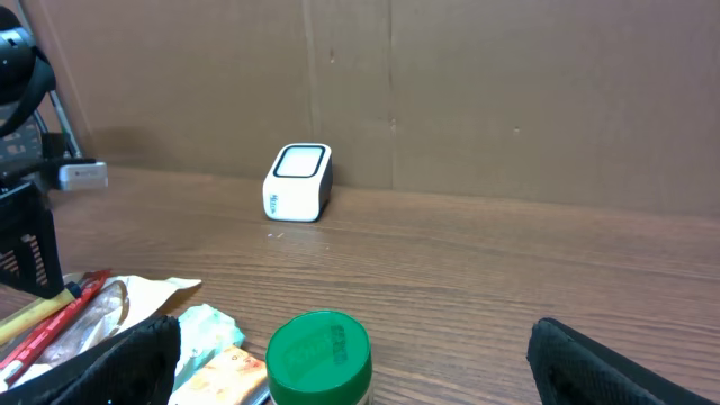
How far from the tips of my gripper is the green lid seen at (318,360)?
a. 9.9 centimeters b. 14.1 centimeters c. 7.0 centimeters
b. 14.1 centimeters
